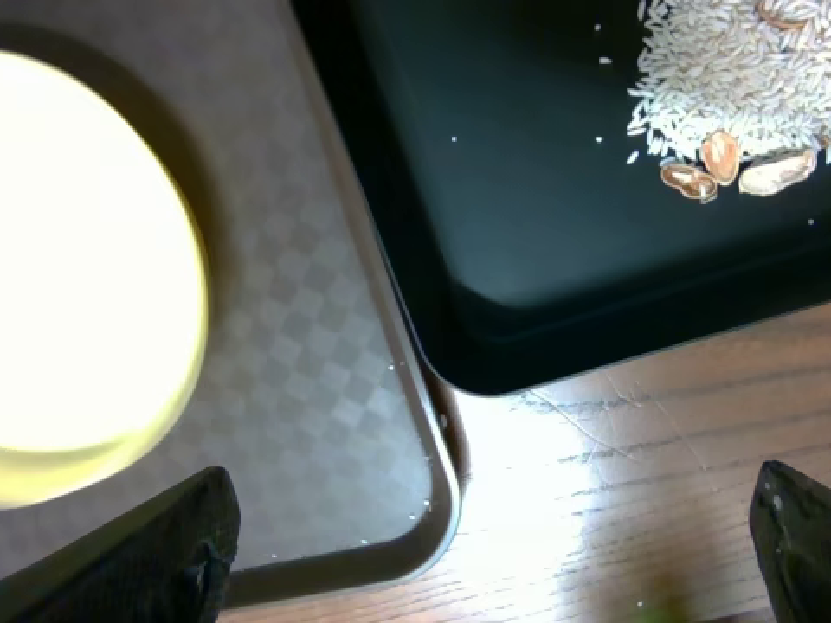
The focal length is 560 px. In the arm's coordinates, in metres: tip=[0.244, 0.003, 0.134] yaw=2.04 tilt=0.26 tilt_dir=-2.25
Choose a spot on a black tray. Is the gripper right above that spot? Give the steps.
Black tray: pixel (566, 269)
Spot straight below the gripper: (522, 327)
Error right in the picture ≈ 0.017 m
Error up in the picture ≈ 0.025 m
Picture right, in the arm's axes = (cos(yaw), sin(yaw)) = (cos(2.04), sin(2.04)) = (-0.452, 0.892)
Picture up, in the arm's axes = (-sin(yaw), cos(yaw)) = (-0.892, -0.452)
Move = error right × picture right + error up × picture up = 0.017 × (-0.452, 0.892) + 0.025 × (-0.892, -0.452) = (-0.030, 0.004) m
Target = tip + move = (0.244, 0.003) + (-0.030, 0.004) = (0.214, 0.007) m
Distance to move = √((-0.030)² + 0.004²) = 0.030 m
Lined up (within 0.02 m)? 0.030 ≥ 0.02, so no
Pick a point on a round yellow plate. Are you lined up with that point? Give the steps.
Round yellow plate: pixel (70, 279)
Spot straight below the gripper: (522, 327)
Error right in the picture ≈ -0.208 m
Error up in the picture ≈ 0.016 m
Picture right, in the arm's axes = (cos(yaw), sin(yaw)) = (cos(2.04), sin(2.04)) = (-0.452, 0.892)
Picture up, in the arm's axes = (-sin(yaw), cos(yaw)) = (-0.892, -0.452)
Move = error right × picture right + error up × picture up = -0.208 × (-0.452, 0.892) + 0.016 × (-0.892, -0.452) = (0.080, -0.193) m
Target = tip + move = (0.244, 0.003) + (0.080, -0.193) = (0.324, -0.190) m
Distance to move = √(0.080² + (-0.193)²) = 0.209 m
Lined up (within 0.02 m)? 0.209 ≥ 0.02, so no
